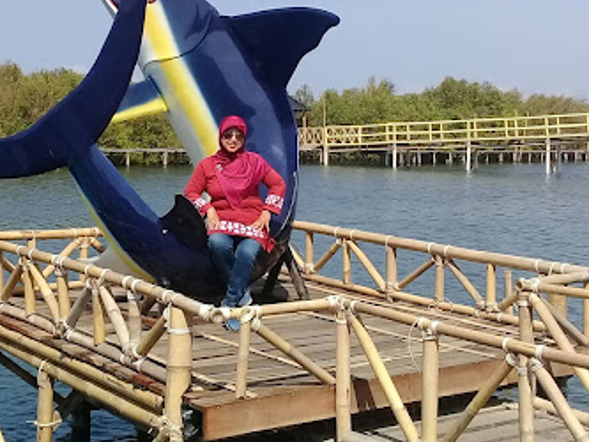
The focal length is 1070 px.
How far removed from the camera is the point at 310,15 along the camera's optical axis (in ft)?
32.0

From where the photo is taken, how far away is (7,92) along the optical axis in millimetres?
73488

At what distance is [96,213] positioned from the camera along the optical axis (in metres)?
9.48

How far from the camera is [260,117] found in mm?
9920

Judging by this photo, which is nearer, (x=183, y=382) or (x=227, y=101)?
(x=183, y=382)

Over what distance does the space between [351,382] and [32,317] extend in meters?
3.67

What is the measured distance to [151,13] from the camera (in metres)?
9.98

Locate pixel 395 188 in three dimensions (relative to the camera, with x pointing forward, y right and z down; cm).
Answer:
(5413, 503, -167)

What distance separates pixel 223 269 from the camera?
9.27 meters

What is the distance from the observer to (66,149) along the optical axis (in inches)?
361

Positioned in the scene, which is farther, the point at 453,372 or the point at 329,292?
the point at 329,292

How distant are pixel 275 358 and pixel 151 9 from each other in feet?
11.6

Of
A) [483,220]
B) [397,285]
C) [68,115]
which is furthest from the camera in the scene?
[483,220]

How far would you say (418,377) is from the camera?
8414 millimetres

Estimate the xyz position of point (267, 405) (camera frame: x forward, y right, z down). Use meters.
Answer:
(7.68, -0.19, 1.31)

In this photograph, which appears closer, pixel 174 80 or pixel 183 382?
pixel 183 382

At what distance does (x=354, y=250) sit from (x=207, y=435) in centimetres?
504

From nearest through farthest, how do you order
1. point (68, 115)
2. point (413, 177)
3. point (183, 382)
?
point (183, 382) → point (68, 115) → point (413, 177)

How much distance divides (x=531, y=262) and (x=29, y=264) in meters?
4.72

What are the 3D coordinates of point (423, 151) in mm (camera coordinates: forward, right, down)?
(73626, 8775, -4808)

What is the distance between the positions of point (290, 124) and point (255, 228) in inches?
58.9

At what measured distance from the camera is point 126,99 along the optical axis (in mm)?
10361

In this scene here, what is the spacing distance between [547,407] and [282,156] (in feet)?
10.4
